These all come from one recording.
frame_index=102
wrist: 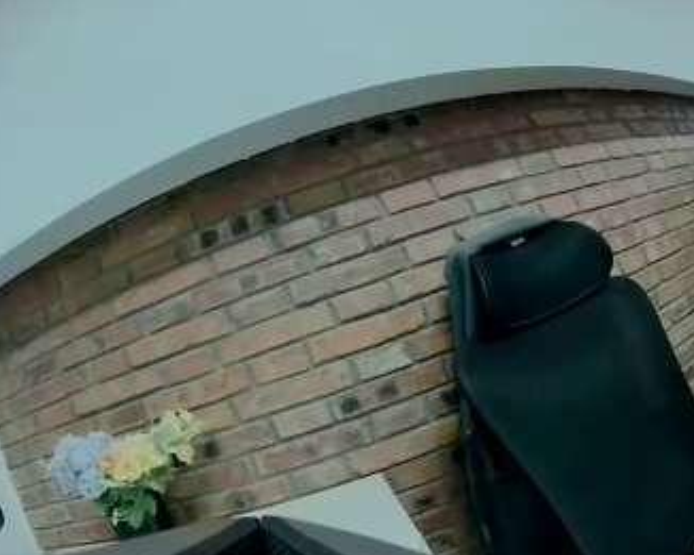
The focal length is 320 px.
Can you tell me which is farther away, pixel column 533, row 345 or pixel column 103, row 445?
pixel column 533, row 345
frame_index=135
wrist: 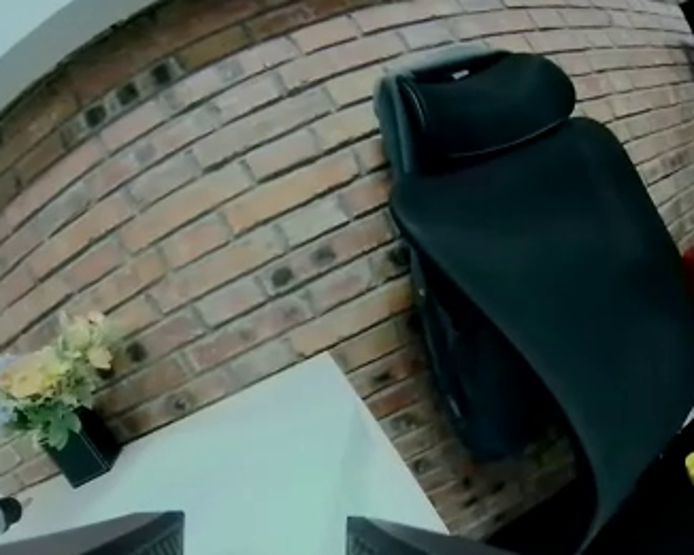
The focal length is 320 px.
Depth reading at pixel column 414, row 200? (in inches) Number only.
15.2
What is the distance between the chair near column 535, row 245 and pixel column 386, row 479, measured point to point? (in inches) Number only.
12.6
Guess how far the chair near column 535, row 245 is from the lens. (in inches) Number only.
15.1
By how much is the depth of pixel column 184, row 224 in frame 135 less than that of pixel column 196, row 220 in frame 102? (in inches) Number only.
5.5
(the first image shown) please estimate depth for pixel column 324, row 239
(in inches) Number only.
25.1
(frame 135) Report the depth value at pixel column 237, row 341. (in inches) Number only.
19.7
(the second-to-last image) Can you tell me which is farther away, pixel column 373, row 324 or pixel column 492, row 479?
pixel column 373, row 324
